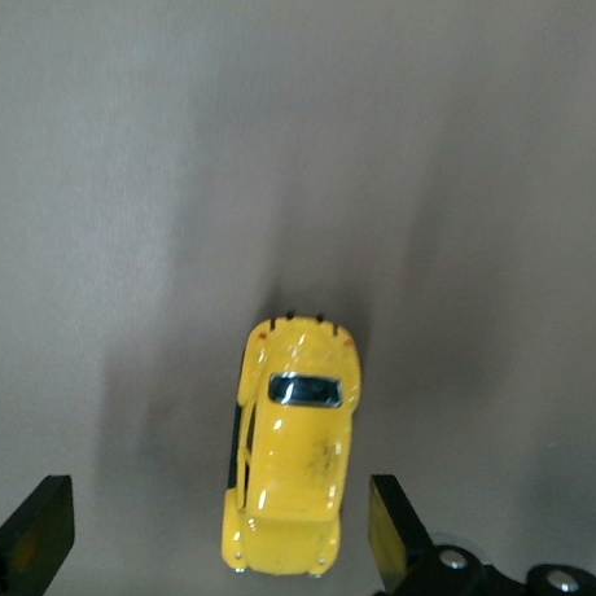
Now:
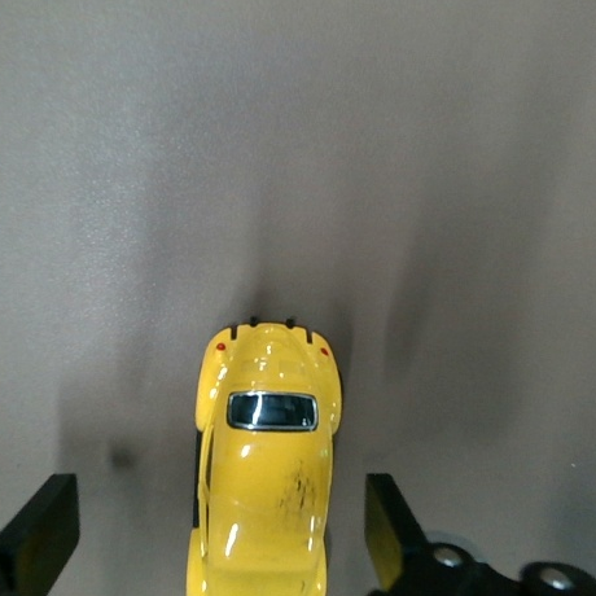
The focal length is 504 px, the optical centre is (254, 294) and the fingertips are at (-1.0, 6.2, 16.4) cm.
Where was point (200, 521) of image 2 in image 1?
[238, 480]
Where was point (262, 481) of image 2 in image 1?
[294, 446]
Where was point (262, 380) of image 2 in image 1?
[294, 364]
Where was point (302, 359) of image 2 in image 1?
[329, 349]
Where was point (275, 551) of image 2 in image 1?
[302, 503]
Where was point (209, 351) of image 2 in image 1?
[251, 340]
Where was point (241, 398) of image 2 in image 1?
[278, 379]
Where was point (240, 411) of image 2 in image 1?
[276, 390]
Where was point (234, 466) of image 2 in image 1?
[271, 434]
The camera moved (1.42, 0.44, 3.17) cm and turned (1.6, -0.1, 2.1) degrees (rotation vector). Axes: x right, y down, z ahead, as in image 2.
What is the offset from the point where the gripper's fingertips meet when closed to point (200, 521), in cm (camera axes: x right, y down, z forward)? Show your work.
In image 1: (238, 480)
Lens distortion: small
Corrected for the turn = (238, 480) rotated by (-1.6, 0.1, -2.1) degrees = (246, 497)
Parallax in x = 246 − 200 = 46 px
Pixels from centre = 246 − 254 = -8 px
Depth = (focal length × move right − pixels from centre × move ahead) / parallax = (504 × 1.42 − (-8) × 3.17) / 46 = (715.68 − (-25.36)) / 46 = 741.04 / 46 = 16.1 cm
Right of the camera = (x − centre x) × depth / focal length = (200 − 254) × 16.1 / 504 = -1.7 cm
Down from the camera = (y − centre y) × depth / focal length = (521 − 294) × 16.1 / 504 = 7.3 cm
Offset = (right, down, depth) − fingertips = (-1.7, 7.3, 16.1) − (-1.0, 6.2, 16.4) = (-0.7, 1.1, -0.3) cm
Between the fingers? maybe
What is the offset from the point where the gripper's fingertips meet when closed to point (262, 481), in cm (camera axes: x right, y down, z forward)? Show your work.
In image 1: (294, 446)
Lens distortion: small
Corrected for the turn = (294, 446) rotated by (-1.6, 0.1, -2.1) degrees = (301, 460)
Parallax in x = 301 − 262 = 39 px
Pixels from centre = 301 − 254 = 47 px
Depth = (focal length × move right − pixels from centre × move ahead) / parallax = (504 × 1.42 − 47 × 3.17) / 39 = (715.68 − 148.99) / 39 = 566.69 / 39 = 14.5 cm
Right of the camera = (x − centre x) × depth / focal length = (262 − 254) × 14.5 / 504 = 0.2 cm
Down from the camera = (y − centre y) × depth / focal length = (481 − 294) × 14.5 / 504 = 5.4 cm
Offset = (right, down, depth) − fingertips = (0.2, 5.4, 14.5) − (-1.0, 6.2, 16.4) = (1.2, -0.8, -1.9) cm
Between the fingers? yes
